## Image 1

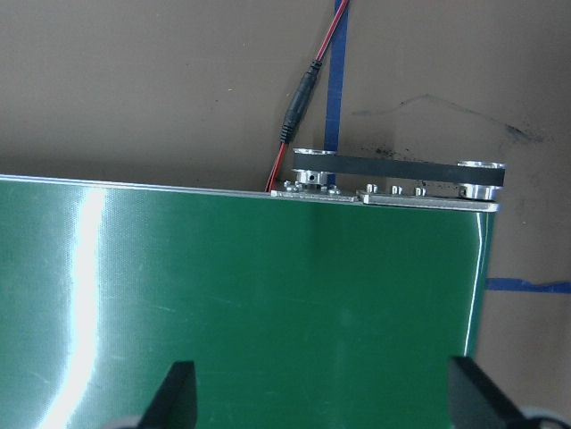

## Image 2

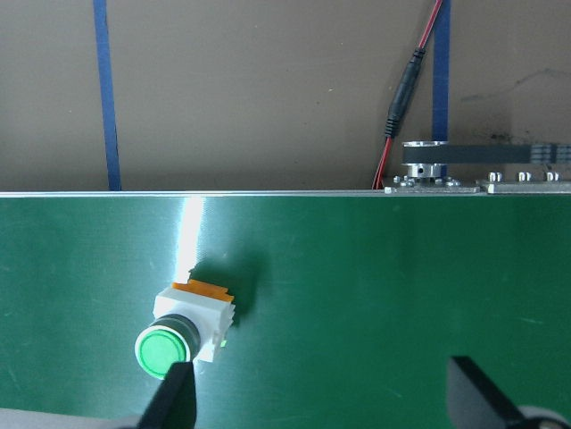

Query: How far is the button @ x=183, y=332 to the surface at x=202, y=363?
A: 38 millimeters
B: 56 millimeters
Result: B: 56 millimeters
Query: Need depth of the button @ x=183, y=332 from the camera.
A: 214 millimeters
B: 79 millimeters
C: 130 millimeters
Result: A: 214 millimeters
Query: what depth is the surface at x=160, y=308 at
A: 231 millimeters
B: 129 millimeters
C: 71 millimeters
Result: A: 231 millimeters
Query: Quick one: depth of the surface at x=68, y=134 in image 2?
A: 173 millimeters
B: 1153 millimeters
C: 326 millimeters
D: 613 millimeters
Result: C: 326 millimeters
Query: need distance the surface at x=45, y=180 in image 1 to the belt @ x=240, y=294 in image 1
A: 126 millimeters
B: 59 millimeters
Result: A: 126 millimeters
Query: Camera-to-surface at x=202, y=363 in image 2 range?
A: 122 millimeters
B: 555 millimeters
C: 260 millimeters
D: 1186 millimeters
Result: C: 260 millimeters
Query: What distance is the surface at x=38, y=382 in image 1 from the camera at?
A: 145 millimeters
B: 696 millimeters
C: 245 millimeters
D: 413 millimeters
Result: C: 245 millimeters
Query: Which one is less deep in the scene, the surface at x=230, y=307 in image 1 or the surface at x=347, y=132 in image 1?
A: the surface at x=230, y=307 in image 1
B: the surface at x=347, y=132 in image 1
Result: A: the surface at x=230, y=307 in image 1
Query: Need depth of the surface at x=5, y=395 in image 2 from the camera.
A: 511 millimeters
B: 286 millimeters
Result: B: 286 millimeters
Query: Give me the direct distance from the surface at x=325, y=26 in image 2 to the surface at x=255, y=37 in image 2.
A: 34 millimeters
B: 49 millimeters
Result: B: 49 millimeters
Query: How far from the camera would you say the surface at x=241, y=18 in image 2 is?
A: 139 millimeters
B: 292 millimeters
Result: B: 292 millimeters
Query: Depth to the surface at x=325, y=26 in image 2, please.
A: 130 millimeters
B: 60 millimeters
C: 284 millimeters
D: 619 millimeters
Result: C: 284 millimeters
